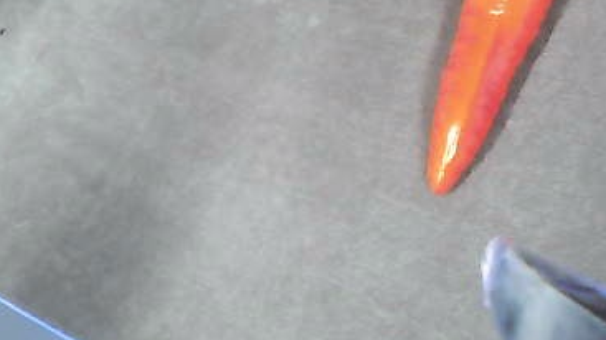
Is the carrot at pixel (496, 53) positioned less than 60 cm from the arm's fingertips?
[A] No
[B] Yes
B
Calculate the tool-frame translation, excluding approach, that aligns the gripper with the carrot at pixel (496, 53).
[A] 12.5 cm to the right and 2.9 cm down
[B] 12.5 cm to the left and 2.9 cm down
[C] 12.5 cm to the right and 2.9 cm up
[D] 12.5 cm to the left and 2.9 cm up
A
